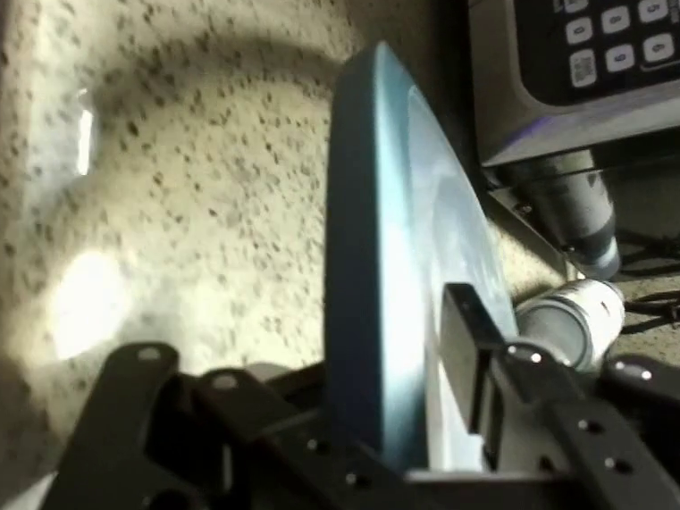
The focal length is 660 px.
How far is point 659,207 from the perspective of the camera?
409 millimetres

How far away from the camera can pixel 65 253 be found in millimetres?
137

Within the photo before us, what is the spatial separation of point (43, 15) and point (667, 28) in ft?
0.748

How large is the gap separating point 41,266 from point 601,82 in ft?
0.745

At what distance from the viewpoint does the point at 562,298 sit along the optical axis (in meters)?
0.344

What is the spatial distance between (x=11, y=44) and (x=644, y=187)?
1.176ft

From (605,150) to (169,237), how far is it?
8.55 inches

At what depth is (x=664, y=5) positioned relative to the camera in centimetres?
26.2

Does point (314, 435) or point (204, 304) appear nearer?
point (314, 435)

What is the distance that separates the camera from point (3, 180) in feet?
0.419

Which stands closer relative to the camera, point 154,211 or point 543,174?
point 154,211

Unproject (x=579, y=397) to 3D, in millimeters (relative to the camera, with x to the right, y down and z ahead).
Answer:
(43, 26, 119)

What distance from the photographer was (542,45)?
285mm

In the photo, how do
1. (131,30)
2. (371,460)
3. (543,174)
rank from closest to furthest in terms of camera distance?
(371,460) → (131,30) → (543,174)

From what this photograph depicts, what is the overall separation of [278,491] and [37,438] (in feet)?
0.186

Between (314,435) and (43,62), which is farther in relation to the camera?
(43,62)

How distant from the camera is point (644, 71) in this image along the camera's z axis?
0.859 feet

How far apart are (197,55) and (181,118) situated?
0.021 meters

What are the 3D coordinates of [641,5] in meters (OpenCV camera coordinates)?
(0.118, -0.098, 0.266)

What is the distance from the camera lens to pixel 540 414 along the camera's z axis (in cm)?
11.4

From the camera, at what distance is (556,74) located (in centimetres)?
28.0

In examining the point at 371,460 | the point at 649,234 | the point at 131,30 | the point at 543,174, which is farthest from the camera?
the point at 649,234

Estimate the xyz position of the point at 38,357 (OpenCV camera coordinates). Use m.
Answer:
(-0.061, 0.021, 0.129)
